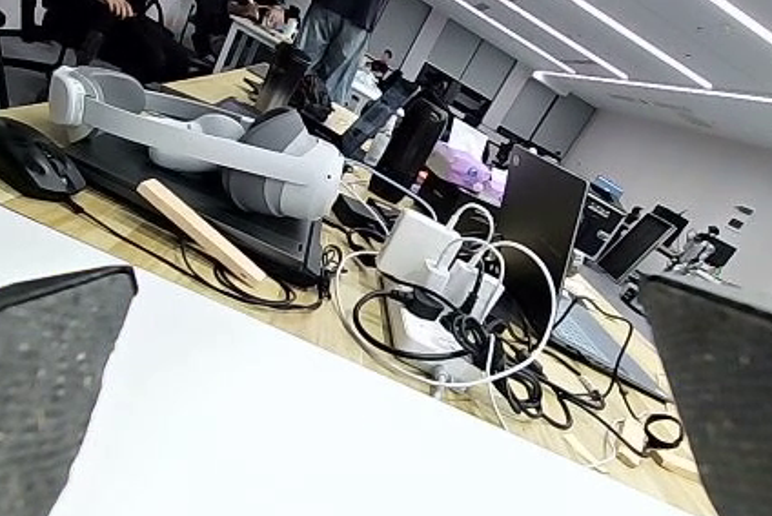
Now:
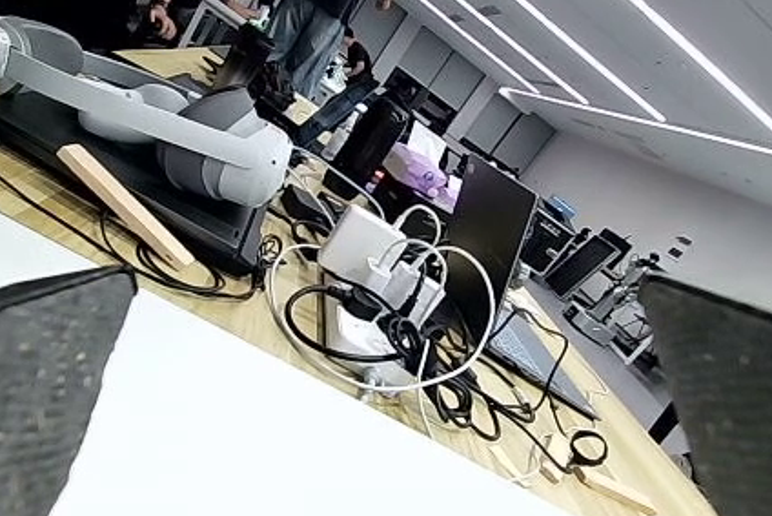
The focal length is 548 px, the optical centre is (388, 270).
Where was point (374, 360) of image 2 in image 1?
[441, 357]
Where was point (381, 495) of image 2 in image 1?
[464, 485]
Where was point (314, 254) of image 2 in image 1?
[371, 260]
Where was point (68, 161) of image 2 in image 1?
[147, 195]
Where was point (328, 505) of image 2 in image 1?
[417, 497]
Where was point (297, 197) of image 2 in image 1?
[349, 206]
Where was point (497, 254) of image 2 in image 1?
[551, 243]
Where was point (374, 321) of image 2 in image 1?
[437, 320]
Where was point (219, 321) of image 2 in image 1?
[294, 331]
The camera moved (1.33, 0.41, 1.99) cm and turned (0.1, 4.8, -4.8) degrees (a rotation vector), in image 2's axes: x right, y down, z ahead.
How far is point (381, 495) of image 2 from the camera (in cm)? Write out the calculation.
In image 1: (464, 485)
Lens distortion: small
Without the rotation = (464, 485) rotated by (-0.1, -4.8, 4.8) degrees = (400, 488)
Disparity in x = 400 − 381 = 19 px
Pixels from centre = 400 − 388 = 12 px
Depth = (focal length × move right − pixels from centre × move ahead) ÷ disparity = (548 × 1.33 − 12 × 1.99) ÷ 19 = (728.84 − 23.88) ÷ 19 = 704.96 ÷ 19 = 37.1 cm
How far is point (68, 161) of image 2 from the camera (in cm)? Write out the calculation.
In image 1: (147, 195)
Lens distortion: small
Without the rotation = (147, 195) rotated by (-0.1, -4.8, 4.8) degrees = (98, 170)
Disparity in x = 98 − 68 = 30 px
Pixels from centre = 98 − 388 = -290 px
Depth = (focal length × move right − pixels from centre × move ahead) ÷ disparity = (548 × 1.33 − (-290) × 1.99) ÷ 30 = (728.84 − (-577.1)) ÷ 30 = 1305.94 ÷ 30 = 43.5 cm
